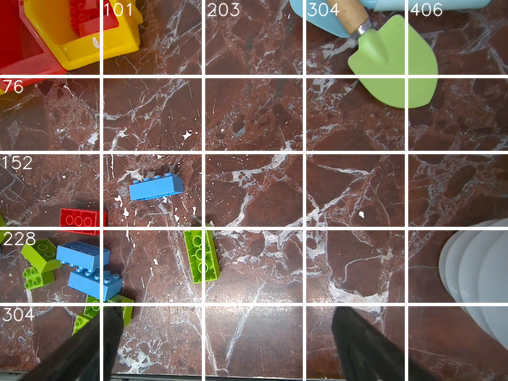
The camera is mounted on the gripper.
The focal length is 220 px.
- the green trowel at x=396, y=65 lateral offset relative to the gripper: right 0.201 m
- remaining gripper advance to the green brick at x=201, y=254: 0.153 m
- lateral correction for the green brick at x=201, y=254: left
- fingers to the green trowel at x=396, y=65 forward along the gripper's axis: 0.218 m
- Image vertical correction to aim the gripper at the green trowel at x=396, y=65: up
